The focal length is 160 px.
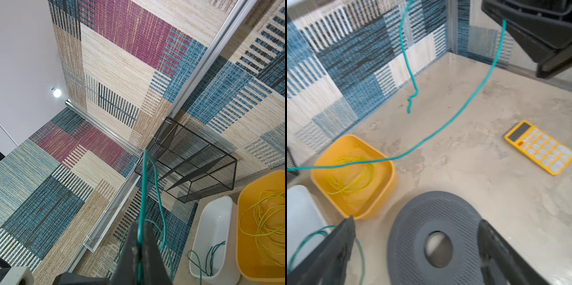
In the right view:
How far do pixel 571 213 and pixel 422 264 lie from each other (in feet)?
1.081

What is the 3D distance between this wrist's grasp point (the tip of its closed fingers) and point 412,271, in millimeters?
258

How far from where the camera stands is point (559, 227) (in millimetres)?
361

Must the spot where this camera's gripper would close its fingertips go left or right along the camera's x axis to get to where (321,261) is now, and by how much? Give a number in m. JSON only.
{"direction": "left", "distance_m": 0.035}

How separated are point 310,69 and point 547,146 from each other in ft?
2.269

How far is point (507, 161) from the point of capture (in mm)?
450

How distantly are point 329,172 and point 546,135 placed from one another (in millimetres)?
636

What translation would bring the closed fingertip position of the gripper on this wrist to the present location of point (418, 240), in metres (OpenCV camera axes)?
(-0.014, 0.129, 0.219)

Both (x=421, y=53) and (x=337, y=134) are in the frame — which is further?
(x=421, y=53)

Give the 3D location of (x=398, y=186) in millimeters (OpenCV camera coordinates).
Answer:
(-91, 115, 449)

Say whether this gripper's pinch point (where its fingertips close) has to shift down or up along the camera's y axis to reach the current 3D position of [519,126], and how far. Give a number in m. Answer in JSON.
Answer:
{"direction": "up", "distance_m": 0.092}

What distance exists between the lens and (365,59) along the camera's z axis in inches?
21.39

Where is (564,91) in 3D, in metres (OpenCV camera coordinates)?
(0.429, -0.152, 0.550)

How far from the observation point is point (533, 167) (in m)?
0.433

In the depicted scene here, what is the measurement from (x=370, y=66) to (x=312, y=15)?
21.2 centimetres

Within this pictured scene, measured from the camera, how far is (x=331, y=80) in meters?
0.495

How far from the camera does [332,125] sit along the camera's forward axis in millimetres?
568

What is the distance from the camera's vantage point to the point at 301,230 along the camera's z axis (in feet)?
1.349

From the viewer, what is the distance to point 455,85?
64.4cm

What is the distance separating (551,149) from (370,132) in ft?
1.786

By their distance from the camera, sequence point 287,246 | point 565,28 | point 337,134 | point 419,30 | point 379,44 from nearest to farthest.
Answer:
point 565,28, point 287,246, point 379,44, point 337,134, point 419,30

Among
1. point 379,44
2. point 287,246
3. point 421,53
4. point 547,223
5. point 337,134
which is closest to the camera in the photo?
point 547,223

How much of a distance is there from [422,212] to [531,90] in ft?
1.723

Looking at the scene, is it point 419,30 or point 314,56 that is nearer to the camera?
point 314,56

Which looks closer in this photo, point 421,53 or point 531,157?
point 531,157

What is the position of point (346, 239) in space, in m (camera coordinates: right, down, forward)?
(-0.046, 0.050, 0.085)

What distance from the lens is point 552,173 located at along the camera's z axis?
41.1 cm
